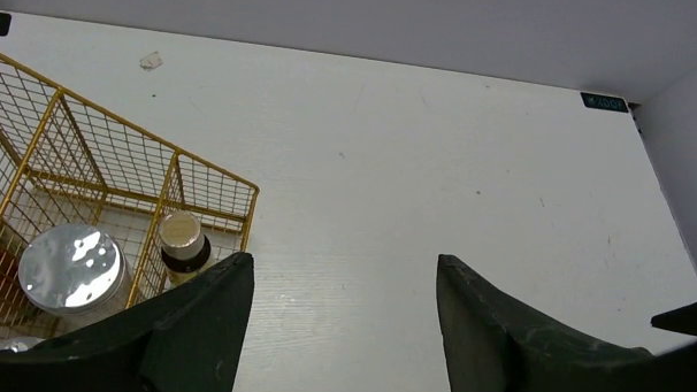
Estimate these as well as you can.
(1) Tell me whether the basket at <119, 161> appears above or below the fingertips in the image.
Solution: Above
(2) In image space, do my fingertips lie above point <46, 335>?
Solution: Yes
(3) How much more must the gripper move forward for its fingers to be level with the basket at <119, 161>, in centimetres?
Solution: Approx. 27.4 centimeters
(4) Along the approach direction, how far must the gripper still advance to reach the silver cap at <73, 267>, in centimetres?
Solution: Approx. 7.0 centimeters
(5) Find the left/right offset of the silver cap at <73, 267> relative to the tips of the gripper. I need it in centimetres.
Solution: 17.7 centimeters left
